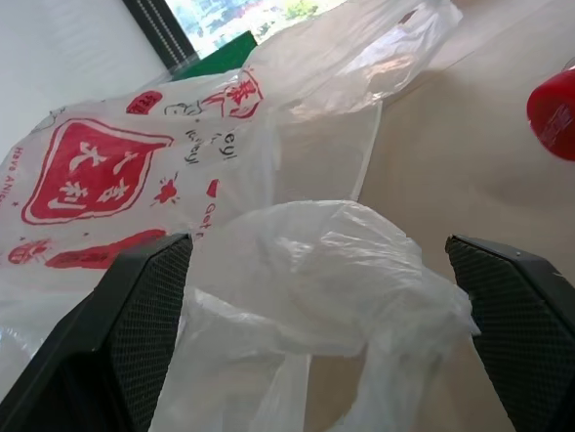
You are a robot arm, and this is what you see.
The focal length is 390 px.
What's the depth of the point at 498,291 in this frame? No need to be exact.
Maybe 0.08 metres.
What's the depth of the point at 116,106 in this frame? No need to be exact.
Maybe 0.28 metres.
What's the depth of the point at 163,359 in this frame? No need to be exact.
Maybe 0.08 metres.
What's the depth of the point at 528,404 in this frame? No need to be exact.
Maybe 0.07 metres.
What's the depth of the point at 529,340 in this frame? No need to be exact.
Maybe 0.07 metres.
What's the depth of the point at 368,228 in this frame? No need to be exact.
Maybe 0.10 metres.
